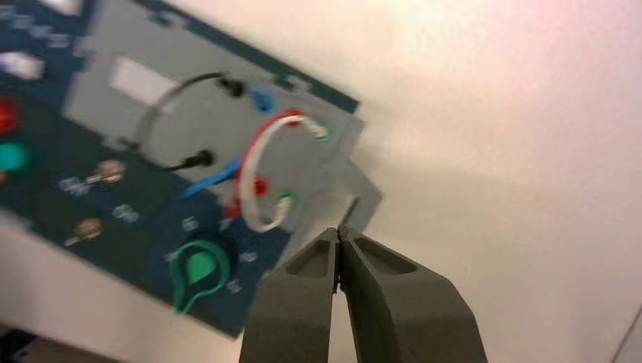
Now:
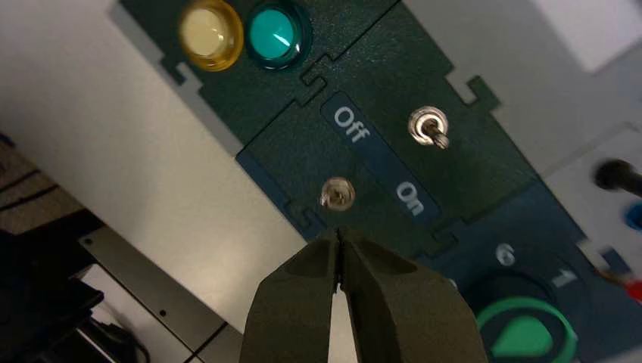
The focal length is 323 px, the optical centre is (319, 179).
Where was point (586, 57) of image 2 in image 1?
[160, 105]
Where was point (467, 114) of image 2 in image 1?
[124, 156]
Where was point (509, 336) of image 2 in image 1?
[198, 271]
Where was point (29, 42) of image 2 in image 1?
out of view
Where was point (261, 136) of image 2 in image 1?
[30, 213]
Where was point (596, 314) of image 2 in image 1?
[255, 238]
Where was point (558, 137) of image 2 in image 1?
[173, 149]
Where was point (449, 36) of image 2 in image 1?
[93, 121]
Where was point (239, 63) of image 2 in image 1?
out of view
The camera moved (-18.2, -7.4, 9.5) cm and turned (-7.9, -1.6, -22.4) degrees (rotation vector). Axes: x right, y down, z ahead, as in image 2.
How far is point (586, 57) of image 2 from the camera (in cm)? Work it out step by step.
Same point in image 1: (160, 105)
Lens distortion: small
Corrected for the turn = (160, 105) rotated by (7.9, 1.6, 22.4) degrees = (213, 2)
Shift in x = 213 - 586 = -373 px
Pixels from centre = 213 - 319 = -106 px
Depth = (focal length * move right - pixels from centre * move ahead) / shift = (323 * (-18.2) - (-106) * 9.5) / (-373) = (-5878.6 - (-1007)) / (-373) = -4871.6 / (-373) = 13.1 cm
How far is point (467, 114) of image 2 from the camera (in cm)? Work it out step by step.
Same point in image 1: (124, 156)
Lens distortion: small
Corrected for the turn = (124, 156) rotated by (7.9, 1.6, 22.4) degrees = (162, 39)
Shift in x = 162 - 467 = -305 px
Pixels from centre = 162 - 319 = -157 px
Depth = (focal length * move right - pixels from centre * move ahead) / shift = (323 * (-18.2) - (-157) * 9.5) / (-305) = (-5878.6 - (-1491.5)) / (-305) = -4387.1 / (-305) = 14.4 cm
